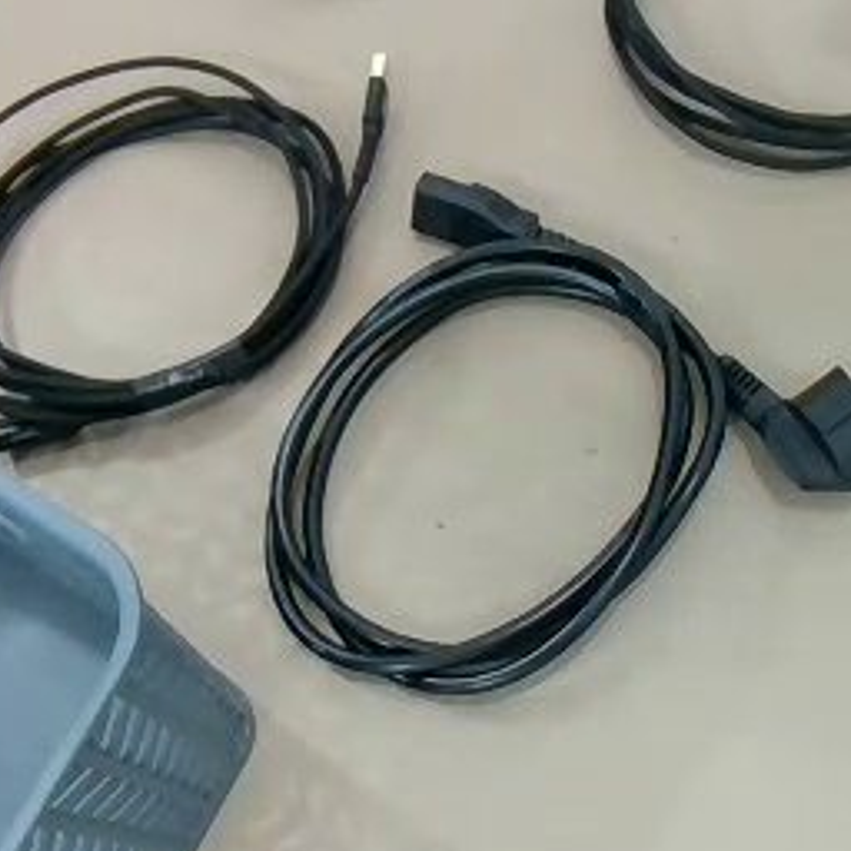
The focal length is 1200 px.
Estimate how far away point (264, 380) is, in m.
0.419
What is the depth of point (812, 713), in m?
0.371
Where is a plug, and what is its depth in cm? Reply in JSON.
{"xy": [826, 433], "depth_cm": 36.9}
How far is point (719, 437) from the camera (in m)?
0.386
